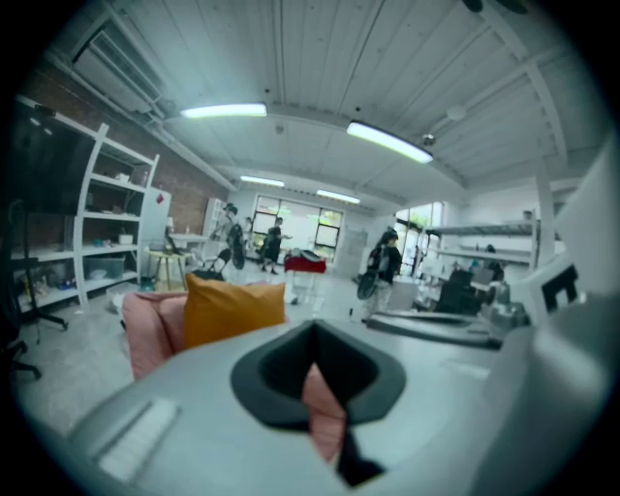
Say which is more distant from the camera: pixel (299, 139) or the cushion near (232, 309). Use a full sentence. Seen from the camera, of pixel (299, 139) and the cushion near (232, 309) the further one is pixel (299, 139).
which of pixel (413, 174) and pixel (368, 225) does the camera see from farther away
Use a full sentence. Ranking pixel (413, 174) and pixel (368, 225) by depth, the farther comes out as pixel (368, 225).
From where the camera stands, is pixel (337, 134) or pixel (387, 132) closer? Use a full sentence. Of pixel (337, 134) and pixel (387, 132), the one in front from the camera's view is pixel (387, 132).
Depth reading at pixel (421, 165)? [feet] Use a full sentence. The range from the camera to pixel (421, 165) is 6.6 feet.
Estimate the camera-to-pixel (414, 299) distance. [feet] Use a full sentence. Pixel (414, 299) is at a depth of 7.6 feet.
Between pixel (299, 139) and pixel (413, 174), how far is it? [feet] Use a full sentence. The direct distance between pixel (413, 174) and pixel (299, 139) works out to 7.5 feet.
